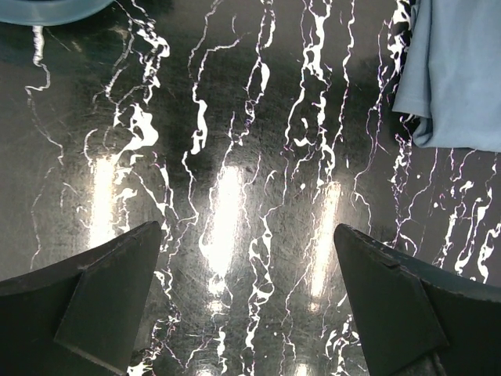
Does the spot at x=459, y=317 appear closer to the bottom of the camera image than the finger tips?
yes
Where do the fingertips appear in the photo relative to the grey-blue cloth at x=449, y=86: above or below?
below
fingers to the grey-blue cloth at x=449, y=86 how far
31.0 cm
